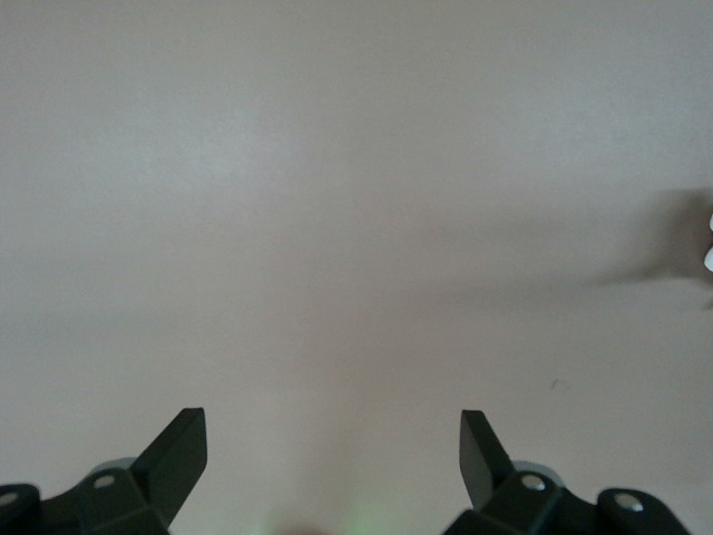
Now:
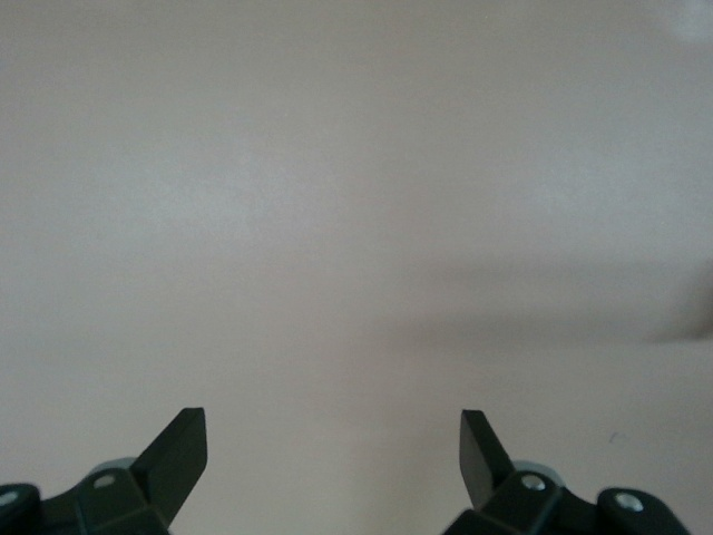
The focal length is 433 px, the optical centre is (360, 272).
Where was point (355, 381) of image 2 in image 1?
[281, 333]
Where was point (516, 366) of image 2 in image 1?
[450, 313]
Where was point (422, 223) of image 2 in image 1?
[342, 160]
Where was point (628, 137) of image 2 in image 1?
[573, 53]
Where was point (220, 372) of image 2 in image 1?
[139, 327]
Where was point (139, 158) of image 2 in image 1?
[24, 97]
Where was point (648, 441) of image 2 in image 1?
[592, 387]
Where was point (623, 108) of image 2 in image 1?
[566, 18]
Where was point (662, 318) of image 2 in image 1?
[608, 257]
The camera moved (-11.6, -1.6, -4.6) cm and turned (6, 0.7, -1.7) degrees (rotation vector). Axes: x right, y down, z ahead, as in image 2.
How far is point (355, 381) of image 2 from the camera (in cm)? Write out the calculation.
Match in image 1: (281, 333)
Lens distortion: small
With the camera's turn undone = (281, 333) rotated by (-6, -0.7, 1.7) degrees = (271, 378)
Parallax in x = 271 - 355 = -84 px
Pixels from centre = 271 - 360 = -89 px
Depth = (focal length * move right - pixels from centre * move ahead) / parallax = (433 * (-11.6) - (-89) * (-4.6)) / (-84) = (-5022.8 - 409.4) / (-84) = -5432.2 / (-84) = 64.7 cm
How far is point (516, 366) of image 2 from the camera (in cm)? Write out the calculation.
Match in image 1: (450, 313)
Lens distortion: small
With the camera's turn undone = (450, 313) rotated by (-6, -0.7, 1.7) degrees = (444, 362)
Parallax in x = 444 - 516 = -72 px
Pixels from centre = 444 - 360 = 84 px
Depth = (focal length * move right - pixels from centre * move ahead) / parallax = (433 * (-11.6) - 84 * (-4.6)) / (-72) = (-5022.8 - (-386.4)) / (-72) = -4636.4 / (-72) = 64.4 cm
